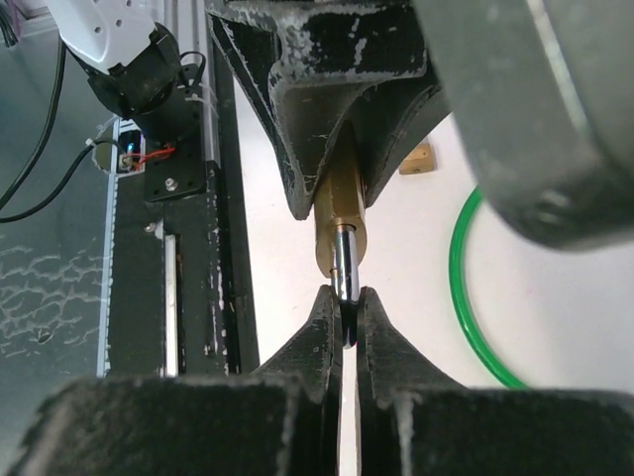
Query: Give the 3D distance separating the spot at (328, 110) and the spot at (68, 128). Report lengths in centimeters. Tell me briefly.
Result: ~57.8cm
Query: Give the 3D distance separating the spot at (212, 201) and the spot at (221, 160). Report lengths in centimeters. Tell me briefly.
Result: ~6.4cm
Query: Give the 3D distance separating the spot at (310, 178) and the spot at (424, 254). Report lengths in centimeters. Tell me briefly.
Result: ~29.4cm
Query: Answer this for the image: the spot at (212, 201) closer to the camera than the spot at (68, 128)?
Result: yes
